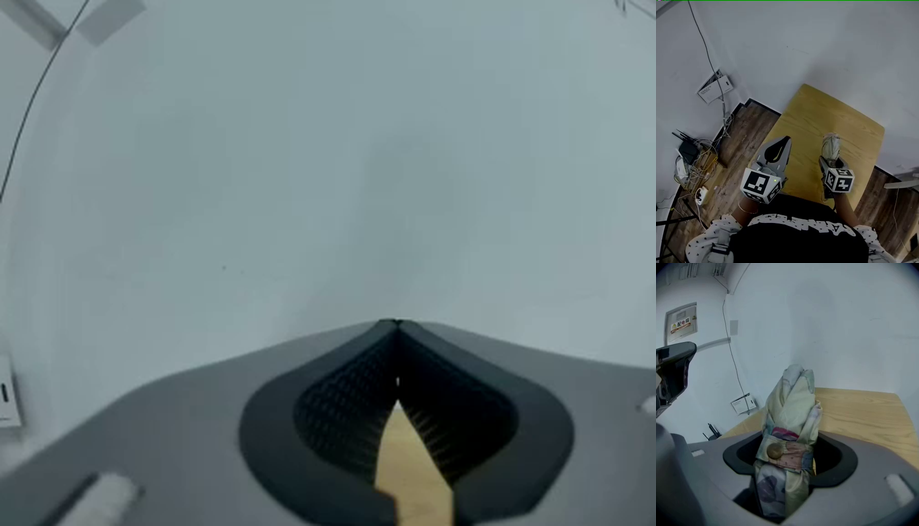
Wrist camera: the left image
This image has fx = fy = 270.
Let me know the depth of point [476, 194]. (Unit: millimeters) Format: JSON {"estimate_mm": 497}
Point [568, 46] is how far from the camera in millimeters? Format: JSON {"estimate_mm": 419}
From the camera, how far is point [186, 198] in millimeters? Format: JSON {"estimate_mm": 565}
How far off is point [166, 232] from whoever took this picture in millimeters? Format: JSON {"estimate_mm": 576}
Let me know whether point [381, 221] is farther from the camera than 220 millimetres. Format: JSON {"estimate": true}
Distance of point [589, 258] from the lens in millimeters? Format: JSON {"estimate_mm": 480}
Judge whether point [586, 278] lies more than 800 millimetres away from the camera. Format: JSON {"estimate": false}
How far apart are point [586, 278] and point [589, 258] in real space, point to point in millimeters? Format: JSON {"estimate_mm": 50}
